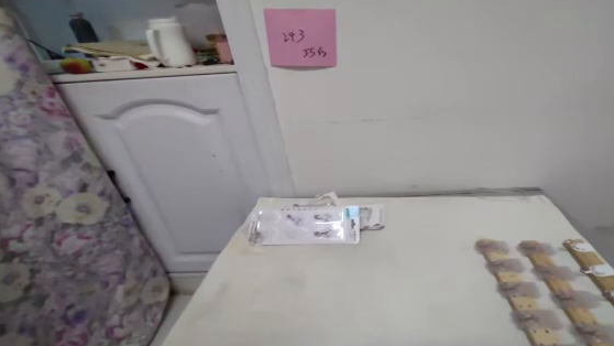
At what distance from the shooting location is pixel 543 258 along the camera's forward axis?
564 mm

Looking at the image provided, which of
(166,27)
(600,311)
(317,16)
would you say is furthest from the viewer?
(166,27)

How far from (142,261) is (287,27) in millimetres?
914

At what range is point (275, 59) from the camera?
28.69 inches

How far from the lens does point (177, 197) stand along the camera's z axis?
1.04 meters

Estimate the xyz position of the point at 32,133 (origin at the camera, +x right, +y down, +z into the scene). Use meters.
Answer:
(-0.550, -0.111, 0.828)

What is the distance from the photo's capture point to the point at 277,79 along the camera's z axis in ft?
2.47

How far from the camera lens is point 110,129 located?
91.7cm

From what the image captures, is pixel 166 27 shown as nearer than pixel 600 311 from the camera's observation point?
No

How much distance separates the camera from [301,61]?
2.363 feet

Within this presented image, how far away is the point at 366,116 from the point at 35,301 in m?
0.90

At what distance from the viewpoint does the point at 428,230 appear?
69.6cm

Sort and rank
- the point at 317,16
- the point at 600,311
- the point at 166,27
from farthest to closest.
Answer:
1. the point at 166,27
2. the point at 317,16
3. the point at 600,311

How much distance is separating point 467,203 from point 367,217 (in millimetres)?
236

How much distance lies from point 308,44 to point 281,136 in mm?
272

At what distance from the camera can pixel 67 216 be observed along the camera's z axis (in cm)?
93.6

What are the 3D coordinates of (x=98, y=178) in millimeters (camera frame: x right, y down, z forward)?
(-486, 13, 947)

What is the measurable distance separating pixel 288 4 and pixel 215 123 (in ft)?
1.21

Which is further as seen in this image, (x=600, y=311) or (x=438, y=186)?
(x=438, y=186)

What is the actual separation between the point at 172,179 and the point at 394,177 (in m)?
0.57

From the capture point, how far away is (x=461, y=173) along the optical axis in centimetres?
82.1

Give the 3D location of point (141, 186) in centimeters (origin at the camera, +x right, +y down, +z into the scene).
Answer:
(-42.6, 4.2, 103.6)
